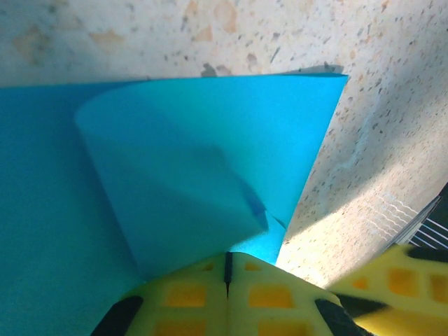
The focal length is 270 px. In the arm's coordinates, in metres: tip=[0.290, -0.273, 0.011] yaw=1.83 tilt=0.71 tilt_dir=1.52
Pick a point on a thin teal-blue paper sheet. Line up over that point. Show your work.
Thin teal-blue paper sheet: at (67, 259)
Where the gripper would land: (223, 262)
Error right in the picture ≈ -0.039 m
Error up in the picture ≈ 0.038 m
Picture right, in the arm's axes = (cos(yaw), sin(yaw)) = (cos(1.83), sin(1.83)) = (-0.256, 0.967)
Picture up, in the arm's axes = (-sin(yaw), cos(yaw)) = (-0.967, -0.256)
Move = error right · picture right + error up · picture up = -0.039 · (-0.256, 0.967) + 0.038 · (-0.967, -0.256) = (-0.027, -0.047) m
New position = tip + move = (0.290, -0.273) + (-0.027, -0.047) = (0.263, -0.320) m
Length of the move = √((-0.027)² + (-0.047)²) = 0.054 m
Lined up before moving (within 0.02 m)? 0.054 ≥ 0.02, so no
